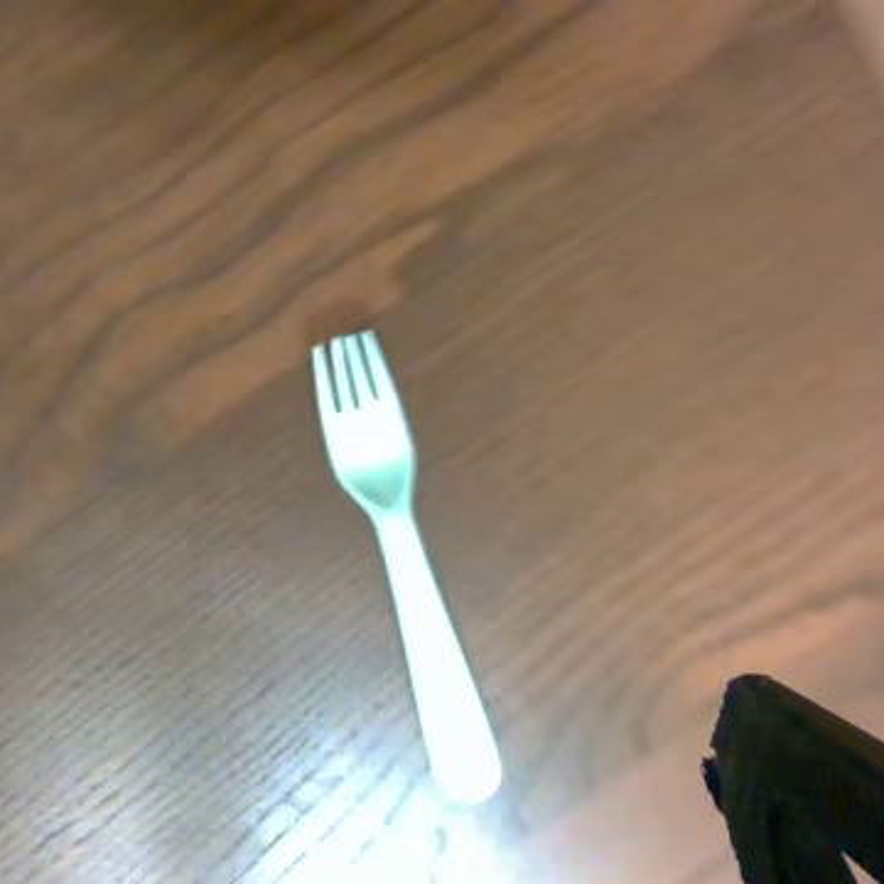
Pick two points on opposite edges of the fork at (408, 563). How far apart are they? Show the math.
True size ≈ 16.1 cm
Edge pixels: (336, 340), (485, 798)
Size in pixels = √((485 - 336)² + (798 - 340)²) = 482 px
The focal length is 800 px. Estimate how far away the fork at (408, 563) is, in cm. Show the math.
Distance from the camera = focal length · true size / size in pixels = 800 · 16.1 / 482 = 26.7 cm
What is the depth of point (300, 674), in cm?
26.2
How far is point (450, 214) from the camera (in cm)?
25.3
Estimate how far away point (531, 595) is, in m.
0.267
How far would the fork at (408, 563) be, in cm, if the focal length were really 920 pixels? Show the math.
Distance from the camera = focal length · true size / size in pixels = 920 · 16.1 / 482 = 30.7 cm
